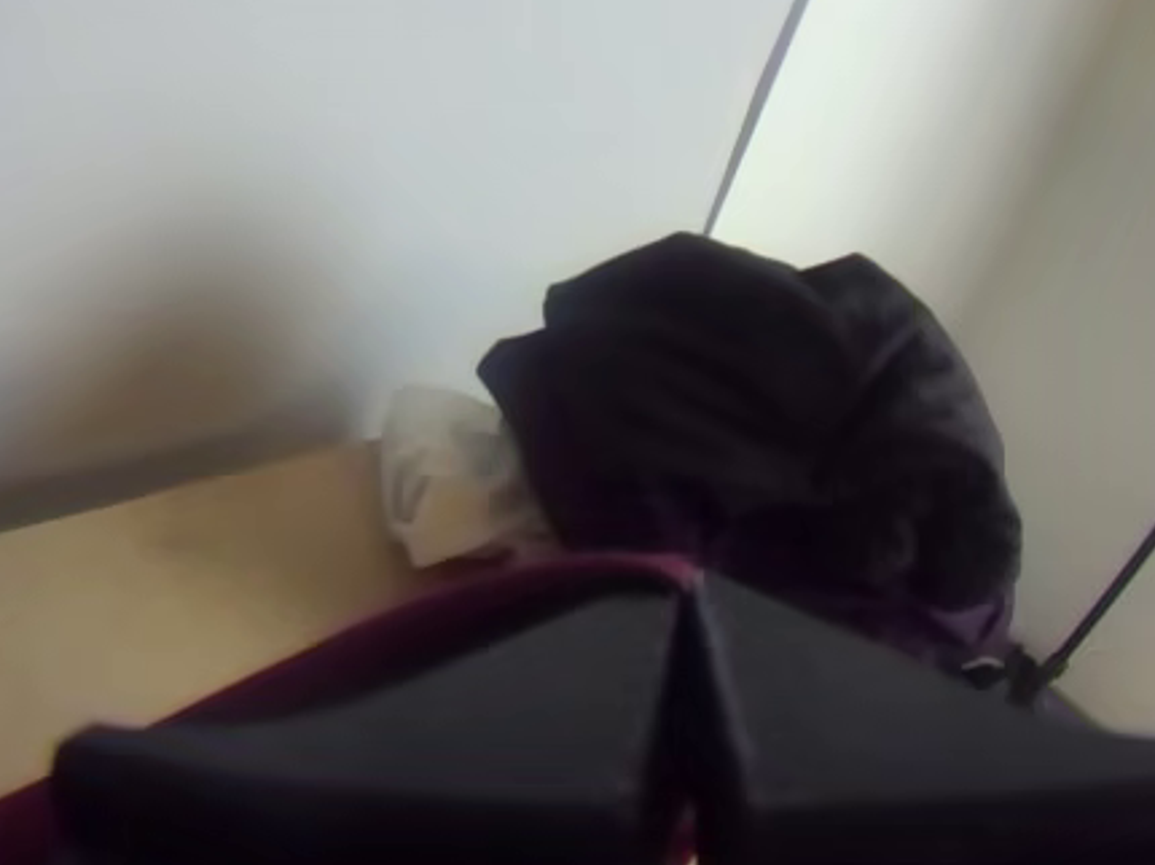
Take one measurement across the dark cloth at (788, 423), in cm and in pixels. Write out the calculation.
Physical size ≈ 27.5 cm
Edges: (517, 338), (1009, 493)
Size in the image = sqrt((1009 - 517)^2 + (493 - 338)^2) = 516 px
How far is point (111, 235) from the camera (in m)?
0.48
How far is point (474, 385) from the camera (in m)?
0.82
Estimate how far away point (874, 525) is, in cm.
42.8
